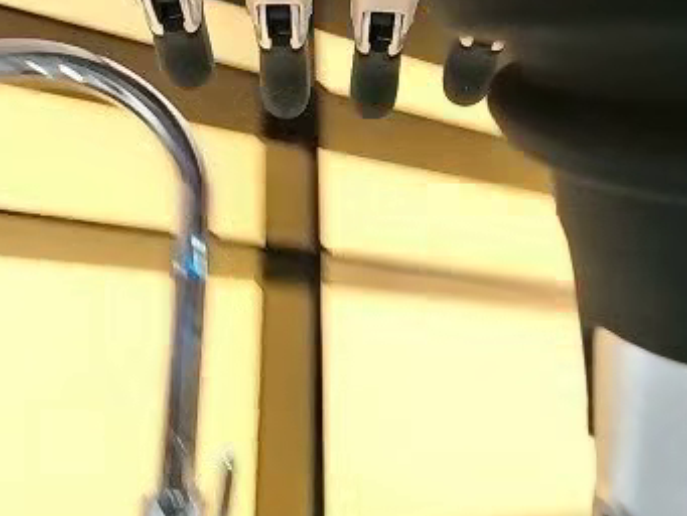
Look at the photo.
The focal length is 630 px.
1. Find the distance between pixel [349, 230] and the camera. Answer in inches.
25.5 inches
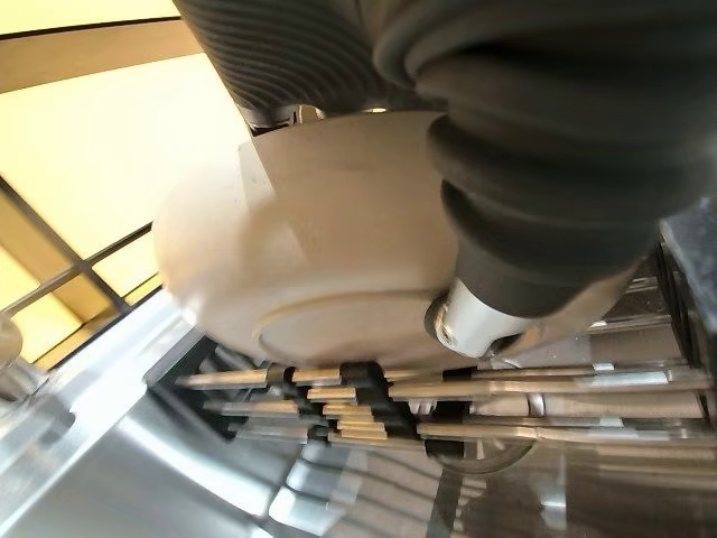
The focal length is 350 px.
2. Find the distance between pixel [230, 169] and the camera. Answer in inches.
4.0 inches
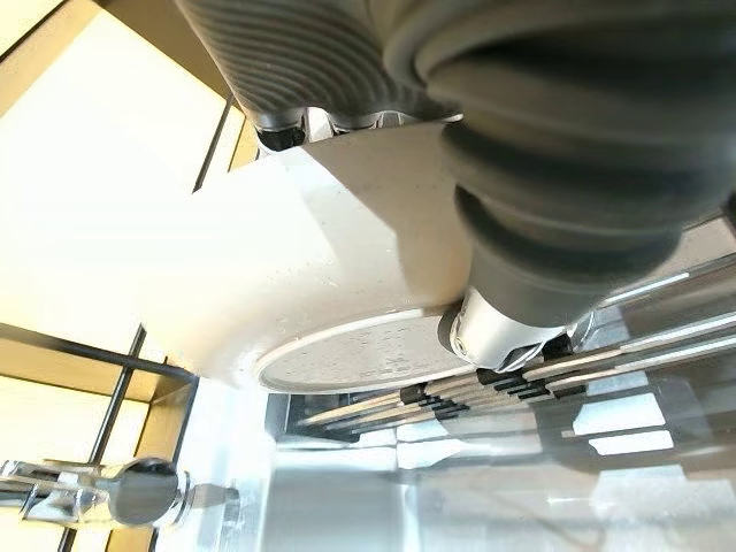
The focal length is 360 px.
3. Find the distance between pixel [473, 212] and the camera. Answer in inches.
2.7 inches
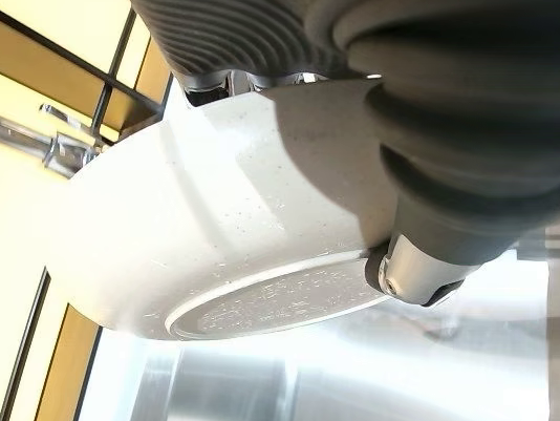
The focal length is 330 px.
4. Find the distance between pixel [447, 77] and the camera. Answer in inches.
1.9 inches
